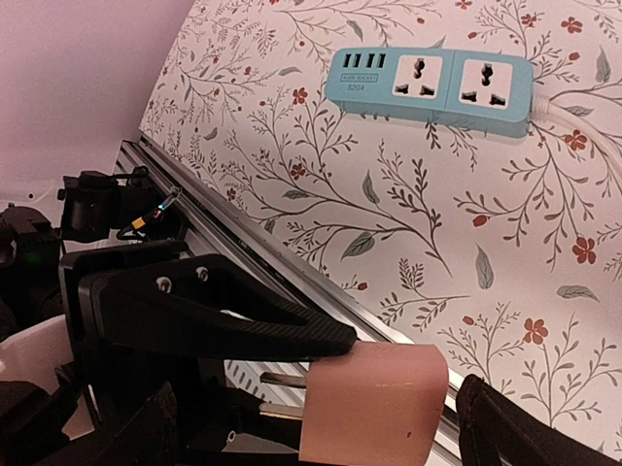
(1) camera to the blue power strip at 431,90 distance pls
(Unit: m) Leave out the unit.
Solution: 0.205
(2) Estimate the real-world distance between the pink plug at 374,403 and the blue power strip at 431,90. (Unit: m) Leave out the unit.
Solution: 0.199
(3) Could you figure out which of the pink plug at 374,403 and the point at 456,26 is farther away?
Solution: point at 456,26
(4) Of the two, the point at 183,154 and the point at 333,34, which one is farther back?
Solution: point at 183,154
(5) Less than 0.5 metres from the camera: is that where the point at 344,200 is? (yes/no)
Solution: yes
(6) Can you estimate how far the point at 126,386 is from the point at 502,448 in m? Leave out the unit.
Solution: 0.120
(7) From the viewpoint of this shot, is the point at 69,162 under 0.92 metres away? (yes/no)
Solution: yes
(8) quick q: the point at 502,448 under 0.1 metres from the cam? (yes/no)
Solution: yes
